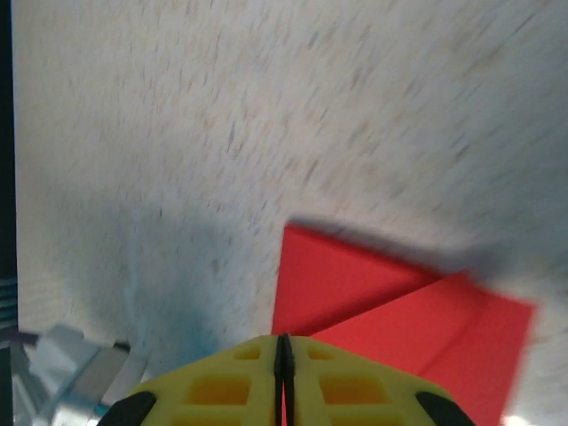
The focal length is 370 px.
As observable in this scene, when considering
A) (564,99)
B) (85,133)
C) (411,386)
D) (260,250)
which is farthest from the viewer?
(85,133)

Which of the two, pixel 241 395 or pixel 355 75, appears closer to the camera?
pixel 241 395

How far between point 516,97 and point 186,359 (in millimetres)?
222

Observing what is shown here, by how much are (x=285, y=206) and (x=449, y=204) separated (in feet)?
0.24

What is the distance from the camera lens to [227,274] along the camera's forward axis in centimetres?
20.1

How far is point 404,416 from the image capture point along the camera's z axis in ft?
0.18

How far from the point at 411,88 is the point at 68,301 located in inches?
15.82

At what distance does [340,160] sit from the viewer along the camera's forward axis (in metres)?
0.15

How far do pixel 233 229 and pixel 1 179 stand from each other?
0.51 meters

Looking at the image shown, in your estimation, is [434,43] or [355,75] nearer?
[434,43]

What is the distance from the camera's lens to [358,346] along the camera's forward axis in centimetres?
14.8

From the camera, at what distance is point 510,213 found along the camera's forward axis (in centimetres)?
10.9

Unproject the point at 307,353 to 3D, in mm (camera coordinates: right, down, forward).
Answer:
(5, 30, 78)

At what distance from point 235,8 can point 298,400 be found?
183 millimetres

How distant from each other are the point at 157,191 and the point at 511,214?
0.20 m

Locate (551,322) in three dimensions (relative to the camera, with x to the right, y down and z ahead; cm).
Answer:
(7.5, 3.1, 10.4)

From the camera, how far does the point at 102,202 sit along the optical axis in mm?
309

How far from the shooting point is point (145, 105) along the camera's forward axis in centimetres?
25.0

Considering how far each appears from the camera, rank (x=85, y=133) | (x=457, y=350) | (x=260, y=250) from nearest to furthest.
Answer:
(x=457, y=350) → (x=260, y=250) → (x=85, y=133)

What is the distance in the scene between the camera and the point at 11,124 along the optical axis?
1.675 ft

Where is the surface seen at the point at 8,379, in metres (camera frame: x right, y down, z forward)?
(-0.465, 0.281, 0.611)

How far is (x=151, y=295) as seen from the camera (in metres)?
0.26

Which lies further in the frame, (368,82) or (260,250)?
(260,250)
